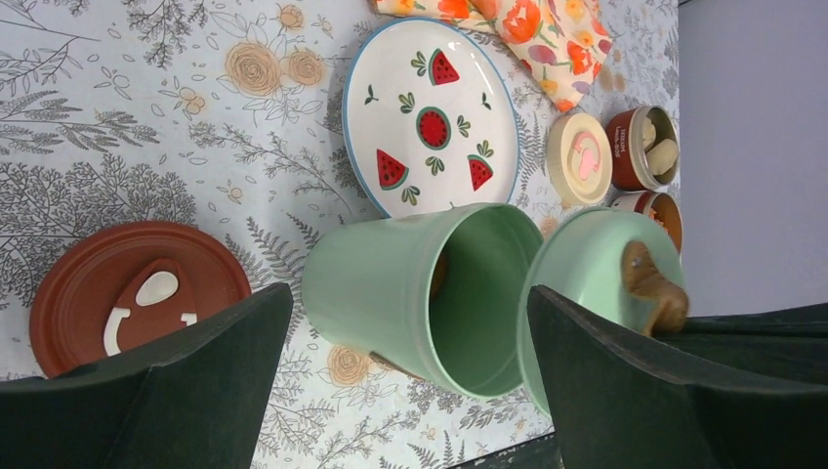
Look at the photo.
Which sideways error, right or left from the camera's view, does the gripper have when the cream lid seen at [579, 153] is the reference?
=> left
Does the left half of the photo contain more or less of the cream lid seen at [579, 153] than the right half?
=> less
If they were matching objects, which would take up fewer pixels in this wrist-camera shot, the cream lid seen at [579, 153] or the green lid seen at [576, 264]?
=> the cream lid
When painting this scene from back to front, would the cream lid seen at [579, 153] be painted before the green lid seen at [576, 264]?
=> yes
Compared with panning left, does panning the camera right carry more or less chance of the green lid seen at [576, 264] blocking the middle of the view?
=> more
